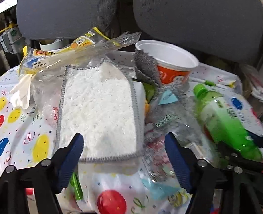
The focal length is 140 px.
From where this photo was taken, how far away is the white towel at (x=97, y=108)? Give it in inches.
6.0 inches
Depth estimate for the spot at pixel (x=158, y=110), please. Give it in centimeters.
21.2 centimeters
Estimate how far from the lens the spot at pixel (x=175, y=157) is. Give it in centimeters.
9.1 centimeters
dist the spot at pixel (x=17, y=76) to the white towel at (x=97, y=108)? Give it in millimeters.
365 millimeters
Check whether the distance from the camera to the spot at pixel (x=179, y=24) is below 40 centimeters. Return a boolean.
true
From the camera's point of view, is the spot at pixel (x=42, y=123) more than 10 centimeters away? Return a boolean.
true
